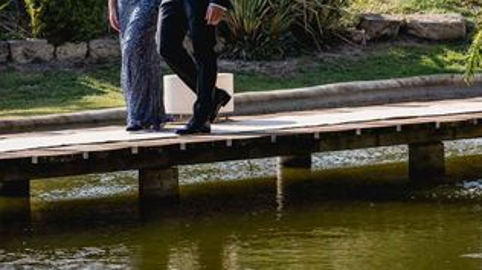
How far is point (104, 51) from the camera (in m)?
17.867
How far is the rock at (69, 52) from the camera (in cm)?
1753.1
